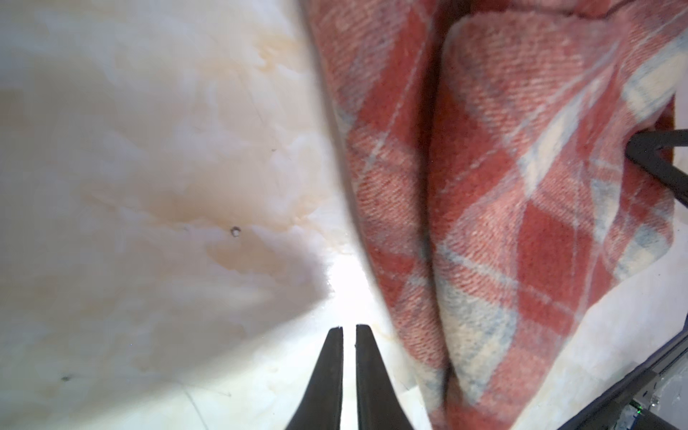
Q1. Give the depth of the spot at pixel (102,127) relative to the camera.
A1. 0.070 m

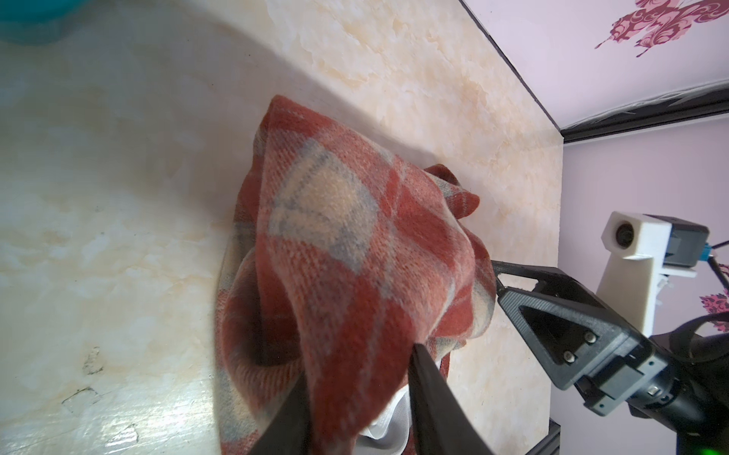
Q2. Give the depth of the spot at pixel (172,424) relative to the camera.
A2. 0.167 m

